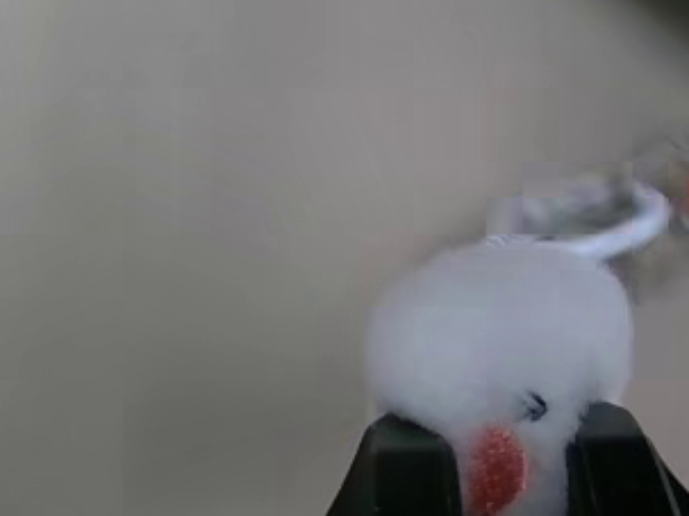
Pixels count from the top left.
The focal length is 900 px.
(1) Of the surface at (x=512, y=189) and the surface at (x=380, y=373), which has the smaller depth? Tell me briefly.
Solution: The surface at (x=380, y=373), I think.
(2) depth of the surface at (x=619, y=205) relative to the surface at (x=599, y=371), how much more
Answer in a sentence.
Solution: The surface at (x=619, y=205) is 57 mm farther back.
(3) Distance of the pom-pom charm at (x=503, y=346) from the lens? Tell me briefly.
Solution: About 82 mm from the camera.
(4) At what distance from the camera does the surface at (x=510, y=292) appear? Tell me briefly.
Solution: Somewhere near 85 mm.
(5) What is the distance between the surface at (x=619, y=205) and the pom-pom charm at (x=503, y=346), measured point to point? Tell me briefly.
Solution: About 67 mm apart.
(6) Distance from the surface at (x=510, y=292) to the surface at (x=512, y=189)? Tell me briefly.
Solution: ~57 mm
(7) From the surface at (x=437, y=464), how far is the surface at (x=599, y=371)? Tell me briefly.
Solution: Around 20 mm, point to point.
